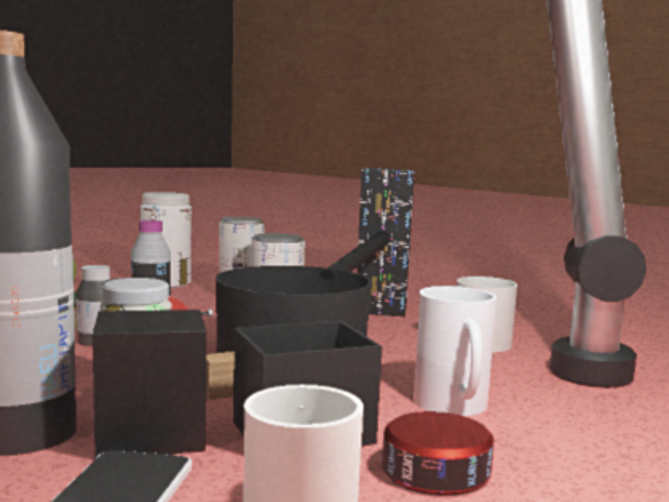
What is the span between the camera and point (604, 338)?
2.560 feet

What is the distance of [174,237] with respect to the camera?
3.868 feet

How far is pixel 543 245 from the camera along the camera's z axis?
192.1cm

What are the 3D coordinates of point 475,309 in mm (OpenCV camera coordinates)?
(129, 53, 665)

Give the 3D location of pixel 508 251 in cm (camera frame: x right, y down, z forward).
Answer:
(42.6, 0.2, 177.4)

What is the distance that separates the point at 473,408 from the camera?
682 millimetres

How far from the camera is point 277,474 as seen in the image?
415 mm

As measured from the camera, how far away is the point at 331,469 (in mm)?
417

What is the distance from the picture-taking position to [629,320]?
1094mm

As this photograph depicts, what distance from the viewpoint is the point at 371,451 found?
0.595m

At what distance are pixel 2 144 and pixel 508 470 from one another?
44.3cm

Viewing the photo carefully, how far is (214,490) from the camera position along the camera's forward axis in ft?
1.720

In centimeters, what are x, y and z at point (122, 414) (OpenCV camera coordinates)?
(-15.9, 12.4, 56.7)
